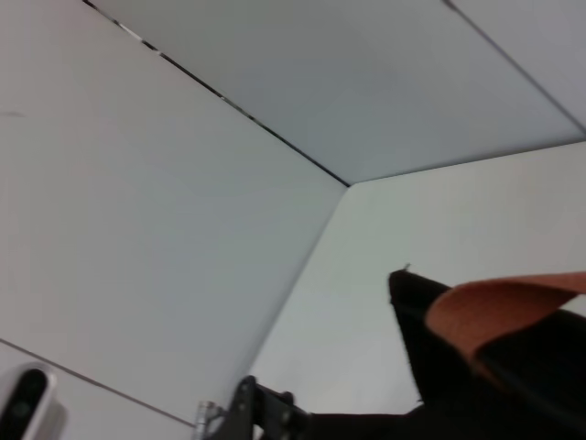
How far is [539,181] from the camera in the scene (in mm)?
493

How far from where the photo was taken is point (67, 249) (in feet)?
2.27

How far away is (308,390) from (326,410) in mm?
52

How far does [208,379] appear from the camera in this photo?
0.77 meters

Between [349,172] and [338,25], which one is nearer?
[338,25]

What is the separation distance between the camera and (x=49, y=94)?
2.229ft

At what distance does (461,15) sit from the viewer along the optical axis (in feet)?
1.34

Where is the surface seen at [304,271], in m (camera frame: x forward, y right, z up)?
(0.807, 0.008, -0.074)

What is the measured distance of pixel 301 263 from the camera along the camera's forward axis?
2.706 ft

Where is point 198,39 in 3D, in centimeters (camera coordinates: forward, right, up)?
(64.5, -11.7, 21.0)

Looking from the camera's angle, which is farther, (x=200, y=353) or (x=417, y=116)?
(x=200, y=353)

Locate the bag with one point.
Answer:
[430,340]

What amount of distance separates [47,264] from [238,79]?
325 millimetres

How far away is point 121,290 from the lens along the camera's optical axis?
71.8 cm

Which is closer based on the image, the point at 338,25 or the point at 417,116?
the point at 338,25

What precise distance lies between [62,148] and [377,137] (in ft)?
1.26

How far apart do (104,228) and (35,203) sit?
0.09m

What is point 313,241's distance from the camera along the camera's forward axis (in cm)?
83.1
